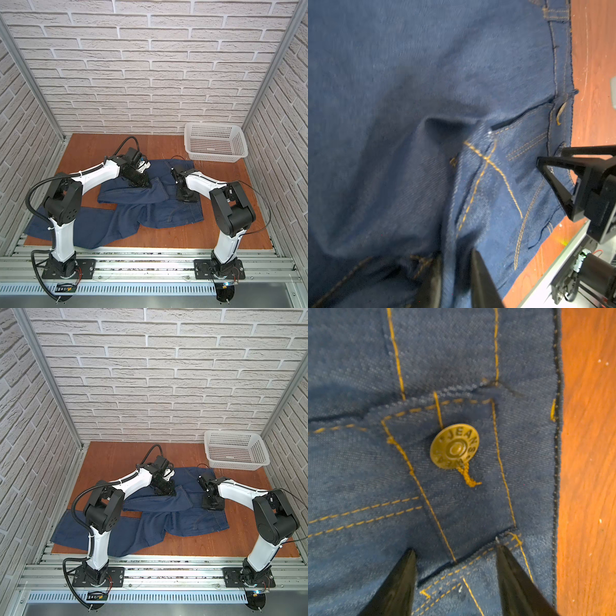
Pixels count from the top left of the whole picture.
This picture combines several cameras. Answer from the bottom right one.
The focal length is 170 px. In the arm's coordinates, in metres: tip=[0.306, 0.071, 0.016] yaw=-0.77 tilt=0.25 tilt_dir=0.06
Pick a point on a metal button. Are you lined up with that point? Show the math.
Metal button: pixel (455, 446)
Where the gripper would land: (457, 557)
Offset right in the image ≈ -0.002 m
Offset up in the image ≈ 0.059 m
Image right, in the arm's axes = (cos(yaw), sin(yaw)) = (cos(-0.77), sin(-0.77)) = (0.718, -0.696)
Image up, in the arm's axes = (-sin(yaw), cos(yaw)) = (0.696, 0.718)
Move = offset right × image right + offset up × image up = -0.002 × (0.718, -0.696) + 0.059 × (0.696, 0.718) = (0.040, 0.044) m
New position = tip + move = (0.306, 0.071) + (0.040, 0.044) = (0.346, 0.115) m
Length of the move = √(0.040² + 0.044²) = 0.059 m
Lined up (within 0.02 m)? 0.059 ≥ 0.02, so no
